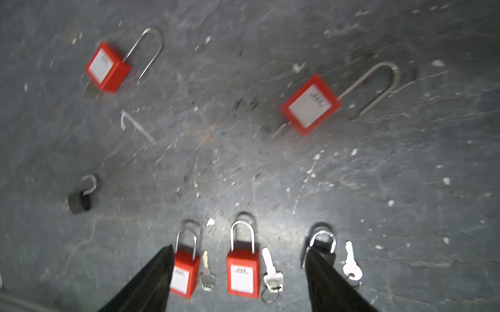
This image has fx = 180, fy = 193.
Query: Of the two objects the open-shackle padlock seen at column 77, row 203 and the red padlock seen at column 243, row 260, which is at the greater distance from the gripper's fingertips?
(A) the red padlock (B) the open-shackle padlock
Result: (B)
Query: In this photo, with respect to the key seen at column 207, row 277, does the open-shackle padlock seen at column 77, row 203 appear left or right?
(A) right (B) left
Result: (B)
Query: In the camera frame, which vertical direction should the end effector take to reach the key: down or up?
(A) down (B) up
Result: (A)
